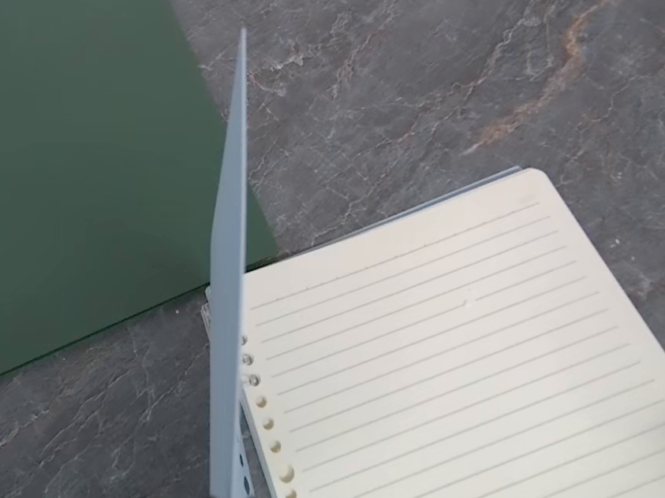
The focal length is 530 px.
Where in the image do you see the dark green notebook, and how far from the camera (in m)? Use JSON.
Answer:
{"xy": [69, 182], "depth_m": 0.292}

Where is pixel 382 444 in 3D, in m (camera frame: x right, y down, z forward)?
(0.020, 0.082, 0.254)

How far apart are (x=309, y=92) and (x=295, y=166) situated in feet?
0.165

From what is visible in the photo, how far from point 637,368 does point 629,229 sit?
0.066 metres

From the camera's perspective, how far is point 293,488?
0.244 meters

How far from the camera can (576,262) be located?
293mm

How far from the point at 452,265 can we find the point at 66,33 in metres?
0.286

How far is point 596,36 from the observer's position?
347 mm

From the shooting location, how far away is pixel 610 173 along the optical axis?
0.313 meters

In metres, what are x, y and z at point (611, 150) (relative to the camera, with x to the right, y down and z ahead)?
(0.146, -0.051, 0.319)

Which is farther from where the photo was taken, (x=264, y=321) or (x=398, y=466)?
(x=264, y=321)

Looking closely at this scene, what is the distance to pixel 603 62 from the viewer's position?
0.341m

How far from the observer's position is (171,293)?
0.893ft

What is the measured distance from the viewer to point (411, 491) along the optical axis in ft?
0.813

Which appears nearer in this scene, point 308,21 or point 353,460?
point 353,460

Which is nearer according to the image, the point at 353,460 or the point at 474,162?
the point at 353,460

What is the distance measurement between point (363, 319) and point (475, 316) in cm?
5.4

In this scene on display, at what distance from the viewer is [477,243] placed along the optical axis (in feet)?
0.963
